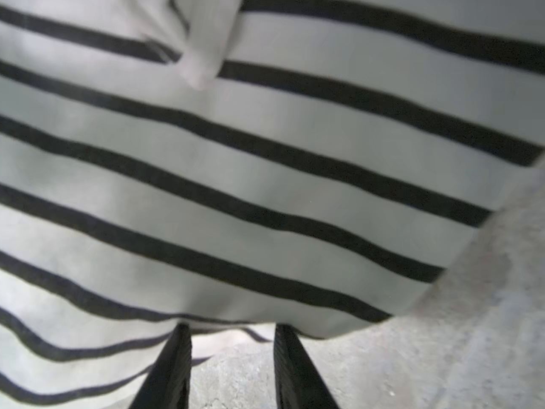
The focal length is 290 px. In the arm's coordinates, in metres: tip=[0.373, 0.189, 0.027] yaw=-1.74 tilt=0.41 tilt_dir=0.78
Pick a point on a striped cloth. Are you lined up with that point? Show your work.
Striped cloth: at (54, 88)
Spot straight below the gripper: (237, 315)
Error right in the image ≈ -0.051 m
Error up in the image ≈ 0.074 m
Image right, in the arm's axes = (cos(yaw), sin(yaw)) = (cos(-1.74), sin(-1.74)) = (-0.168, -0.986)
Image up, in the arm's axes = (-sin(yaw), cos(yaw)) = (0.986, -0.168)
Move = error right · image right + error up · image up = -0.051 · (-0.168, -0.986) + 0.074 · (0.986, -0.168) = (0.082, 0.038) m
Target = tip + move = (0.373, 0.189) + (0.082, 0.038) = (0.455, 0.227) m
Distance to move = √(0.082² + 0.038²) = 0.090 m
Lined up (within 0.02 m)? 0.090 ≥ 0.02, so no
